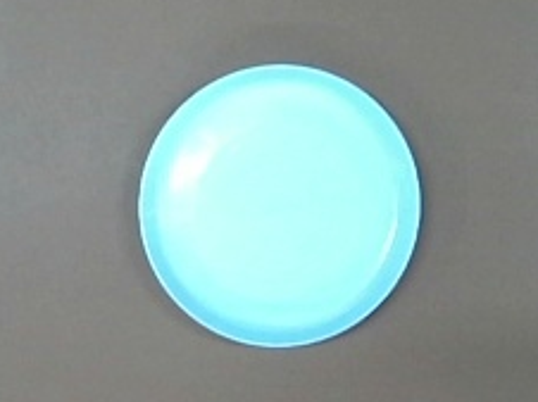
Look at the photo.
What's the depth to the blue plate (centimetres)? Answer in JSON.
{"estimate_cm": 62.2}
For a two-finger grasp, how wide is the blue plate (centimetres)? Answer in JSON.
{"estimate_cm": 18.6}
